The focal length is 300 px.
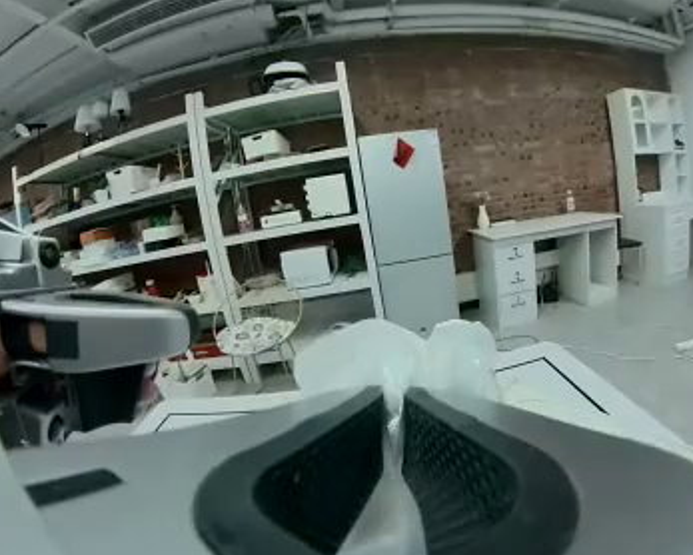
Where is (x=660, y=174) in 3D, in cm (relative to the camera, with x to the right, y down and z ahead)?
(339.8, -106.8, 211.5)

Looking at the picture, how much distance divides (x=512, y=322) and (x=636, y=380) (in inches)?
39.22

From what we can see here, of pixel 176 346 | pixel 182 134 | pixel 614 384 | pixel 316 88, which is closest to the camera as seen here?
pixel 176 346

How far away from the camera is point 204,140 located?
5.877 ft

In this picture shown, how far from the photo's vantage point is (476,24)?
183.9 centimetres

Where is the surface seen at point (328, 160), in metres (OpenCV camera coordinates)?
(-0.143, -0.826, 2.061)

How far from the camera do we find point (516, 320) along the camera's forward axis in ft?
6.81

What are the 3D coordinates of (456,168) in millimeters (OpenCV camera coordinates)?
(924, -930, 2349)

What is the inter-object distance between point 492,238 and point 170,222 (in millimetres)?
2378

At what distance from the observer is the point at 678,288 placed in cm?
172.3

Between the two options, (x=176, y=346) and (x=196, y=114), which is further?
(x=196, y=114)

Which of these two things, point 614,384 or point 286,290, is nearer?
point 614,384

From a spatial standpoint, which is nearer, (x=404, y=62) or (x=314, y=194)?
(x=314, y=194)

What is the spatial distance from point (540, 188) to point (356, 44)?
2.11 meters

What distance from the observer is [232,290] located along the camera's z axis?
2027 millimetres

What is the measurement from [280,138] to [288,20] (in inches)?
42.99

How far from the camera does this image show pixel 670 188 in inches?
80.10

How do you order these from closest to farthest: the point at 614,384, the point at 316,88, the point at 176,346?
1. the point at 176,346
2. the point at 614,384
3. the point at 316,88

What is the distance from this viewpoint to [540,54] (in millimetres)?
2018

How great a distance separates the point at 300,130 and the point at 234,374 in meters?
1.98

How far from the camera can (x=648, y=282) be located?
2025mm

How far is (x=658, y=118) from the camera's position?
1.78 m

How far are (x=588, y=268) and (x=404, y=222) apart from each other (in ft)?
5.24
